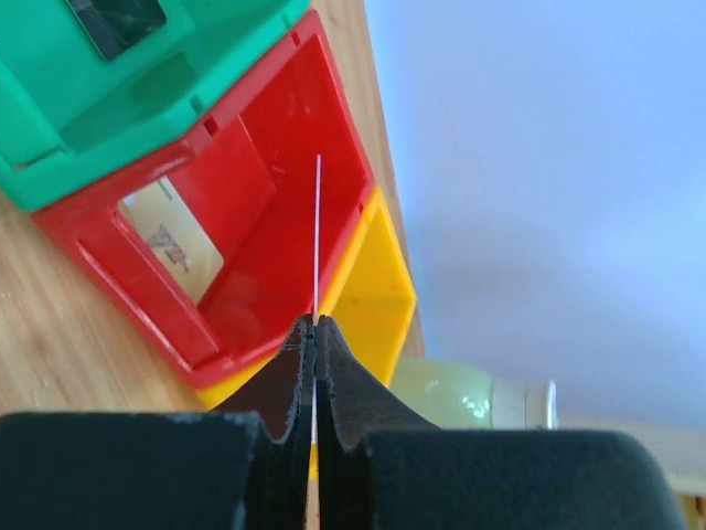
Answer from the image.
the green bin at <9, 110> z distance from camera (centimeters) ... 15.4
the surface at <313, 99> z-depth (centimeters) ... 29.5
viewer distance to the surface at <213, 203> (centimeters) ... 29.3
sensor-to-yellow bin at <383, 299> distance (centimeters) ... 40.4
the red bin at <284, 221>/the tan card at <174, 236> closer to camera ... tan card
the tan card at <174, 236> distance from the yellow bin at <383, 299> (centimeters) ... 19.5
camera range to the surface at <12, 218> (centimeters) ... 19.0
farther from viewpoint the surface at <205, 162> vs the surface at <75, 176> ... surface at <205, 162>
